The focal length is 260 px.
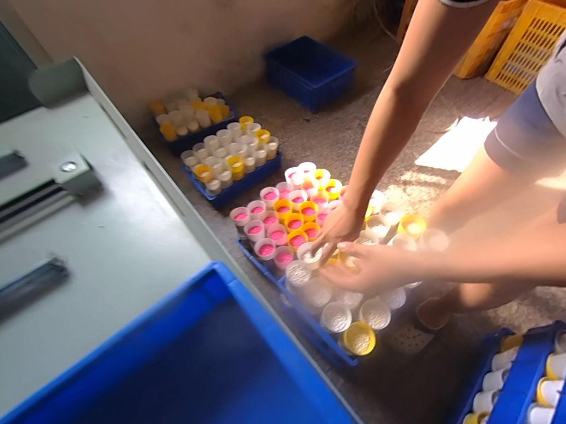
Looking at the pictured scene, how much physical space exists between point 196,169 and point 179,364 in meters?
0.873

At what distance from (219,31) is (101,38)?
530 millimetres

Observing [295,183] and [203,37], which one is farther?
[203,37]

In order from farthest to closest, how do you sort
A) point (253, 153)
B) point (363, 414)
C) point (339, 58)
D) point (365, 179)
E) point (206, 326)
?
point (339, 58) → point (253, 153) → point (363, 414) → point (365, 179) → point (206, 326)

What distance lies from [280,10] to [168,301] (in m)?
1.728

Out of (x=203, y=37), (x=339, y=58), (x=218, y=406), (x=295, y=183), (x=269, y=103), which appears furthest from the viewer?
(x=269, y=103)

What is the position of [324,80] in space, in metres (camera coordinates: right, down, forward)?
(0.221, -0.696, 1.403)

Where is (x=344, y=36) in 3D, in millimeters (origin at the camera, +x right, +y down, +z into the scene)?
(417, -1186, 1784)

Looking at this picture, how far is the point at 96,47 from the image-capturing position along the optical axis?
1.181 meters

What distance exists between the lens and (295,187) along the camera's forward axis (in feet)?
3.220

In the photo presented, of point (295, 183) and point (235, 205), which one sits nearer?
point (295, 183)

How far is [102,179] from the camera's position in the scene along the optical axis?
57.3 centimetres

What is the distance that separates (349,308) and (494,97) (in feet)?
4.471

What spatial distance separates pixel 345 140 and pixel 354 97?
34.4cm

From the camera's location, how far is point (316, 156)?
1.338m

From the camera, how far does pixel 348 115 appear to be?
146.0 centimetres

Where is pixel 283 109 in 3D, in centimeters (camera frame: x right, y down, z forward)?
(0.1, -61.3, 158.1)

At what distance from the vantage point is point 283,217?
90.9cm

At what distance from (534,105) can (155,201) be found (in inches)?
29.70

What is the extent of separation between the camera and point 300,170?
100.9 centimetres

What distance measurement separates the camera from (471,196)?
637 millimetres

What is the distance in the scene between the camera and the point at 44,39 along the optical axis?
1055 mm

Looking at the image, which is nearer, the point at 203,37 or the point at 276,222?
the point at 276,222
